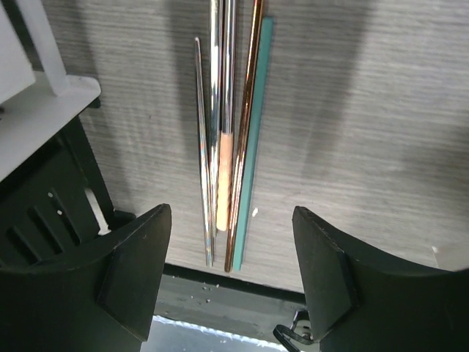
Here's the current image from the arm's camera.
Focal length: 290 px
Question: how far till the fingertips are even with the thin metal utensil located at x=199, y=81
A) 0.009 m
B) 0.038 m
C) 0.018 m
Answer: B

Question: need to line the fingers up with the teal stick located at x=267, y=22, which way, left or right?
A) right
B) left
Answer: A

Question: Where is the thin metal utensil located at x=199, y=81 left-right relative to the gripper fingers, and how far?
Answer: 0.014 m to the left

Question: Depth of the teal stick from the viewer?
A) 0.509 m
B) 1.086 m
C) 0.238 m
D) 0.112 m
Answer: D

